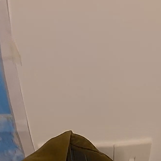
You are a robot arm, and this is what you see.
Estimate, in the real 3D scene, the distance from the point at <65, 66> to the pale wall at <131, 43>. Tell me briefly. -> Roughly 11.9 cm.
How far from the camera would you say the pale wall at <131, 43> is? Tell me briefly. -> The camera is 23.9 cm from the pale wall at <131, 43>.
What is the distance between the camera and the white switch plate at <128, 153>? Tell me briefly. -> Looks like 26.3 cm.
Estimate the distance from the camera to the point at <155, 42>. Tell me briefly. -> Estimated at 23.6 cm.
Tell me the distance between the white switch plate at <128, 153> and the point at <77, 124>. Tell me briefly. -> About 12.0 cm apart.
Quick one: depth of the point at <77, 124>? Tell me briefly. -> Around 26.7 cm.
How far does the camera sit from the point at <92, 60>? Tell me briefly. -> The depth is 24.8 cm.
